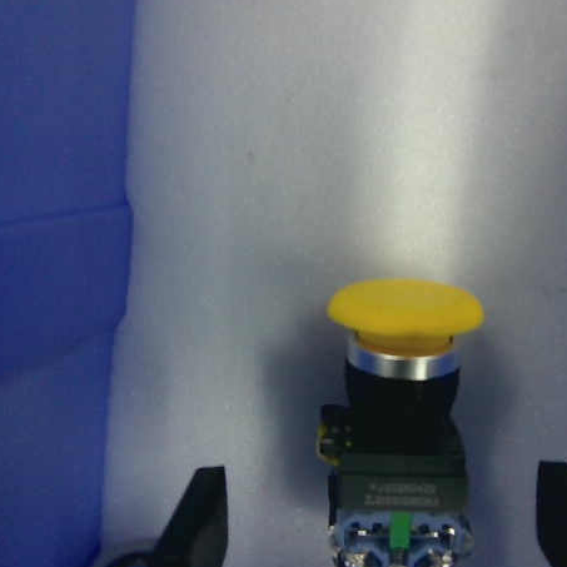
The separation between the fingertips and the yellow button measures 5.1 centimeters.
